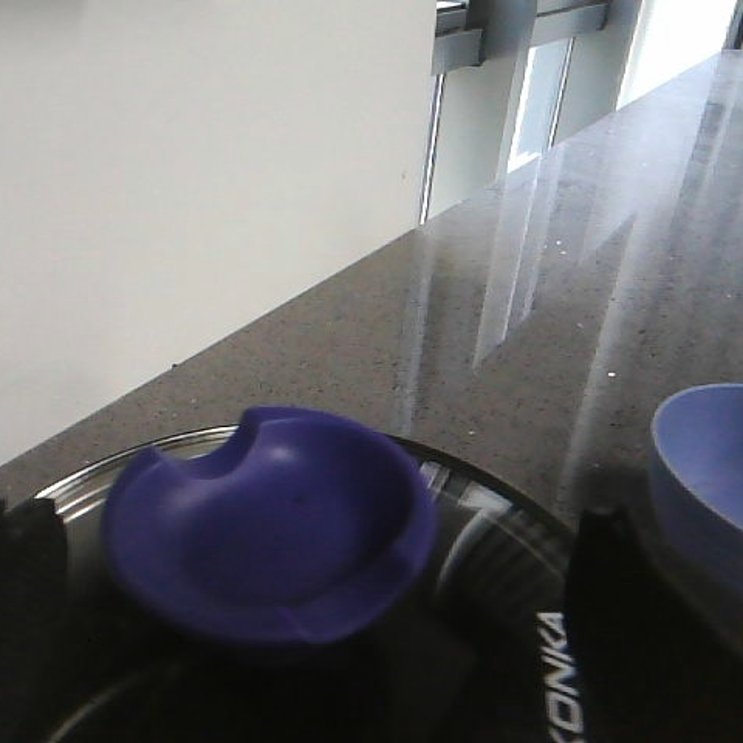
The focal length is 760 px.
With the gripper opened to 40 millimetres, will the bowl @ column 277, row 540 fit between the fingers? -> nope
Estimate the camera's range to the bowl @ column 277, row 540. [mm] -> 200 millimetres
